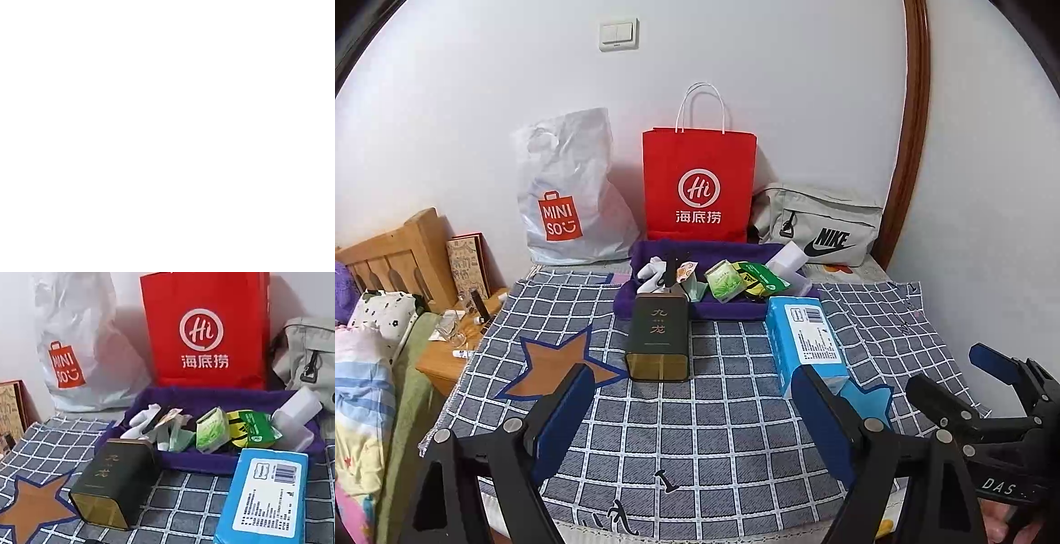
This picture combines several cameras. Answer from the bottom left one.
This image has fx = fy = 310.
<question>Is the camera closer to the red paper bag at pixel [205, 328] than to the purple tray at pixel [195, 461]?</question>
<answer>no</answer>
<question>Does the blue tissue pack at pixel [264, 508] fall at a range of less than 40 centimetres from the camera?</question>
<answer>yes</answer>
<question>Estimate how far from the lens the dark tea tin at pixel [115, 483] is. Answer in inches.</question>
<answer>about 14.8 inches</answer>
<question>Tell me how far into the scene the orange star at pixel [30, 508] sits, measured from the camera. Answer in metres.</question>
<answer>about 0.453 metres</answer>
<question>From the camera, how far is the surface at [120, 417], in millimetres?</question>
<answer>about 649 millimetres</answer>
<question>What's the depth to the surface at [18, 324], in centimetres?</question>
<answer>about 86.6 centimetres</answer>
